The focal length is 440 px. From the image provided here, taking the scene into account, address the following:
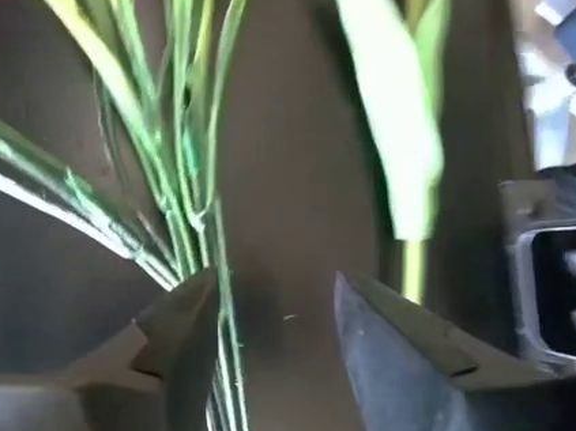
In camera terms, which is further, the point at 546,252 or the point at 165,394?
the point at 546,252

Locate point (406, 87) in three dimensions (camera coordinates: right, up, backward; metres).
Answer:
(0.039, 0.043, -0.151)

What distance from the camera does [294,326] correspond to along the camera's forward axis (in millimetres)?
149

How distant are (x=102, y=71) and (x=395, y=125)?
0.10 meters

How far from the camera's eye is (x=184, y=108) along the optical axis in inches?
5.59

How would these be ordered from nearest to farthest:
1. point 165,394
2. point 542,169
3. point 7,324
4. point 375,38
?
point 165,394 → point 7,324 → point 375,38 → point 542,169

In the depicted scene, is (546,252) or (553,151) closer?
(546,252)

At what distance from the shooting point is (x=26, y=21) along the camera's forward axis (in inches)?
5.15

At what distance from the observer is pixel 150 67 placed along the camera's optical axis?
0.14 metres

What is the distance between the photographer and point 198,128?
0.14 meters

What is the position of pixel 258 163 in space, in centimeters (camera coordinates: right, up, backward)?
(-1.1, 1.8, -15.0)

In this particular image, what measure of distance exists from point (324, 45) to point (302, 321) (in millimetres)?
98

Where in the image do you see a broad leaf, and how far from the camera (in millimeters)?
[390,117], 152 millimeters

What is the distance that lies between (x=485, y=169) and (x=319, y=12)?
8.6cm

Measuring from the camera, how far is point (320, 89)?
0.16 m

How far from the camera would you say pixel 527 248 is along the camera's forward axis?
161mm

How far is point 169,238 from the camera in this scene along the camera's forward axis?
13.8 centimetres

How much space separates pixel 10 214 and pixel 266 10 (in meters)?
0.11
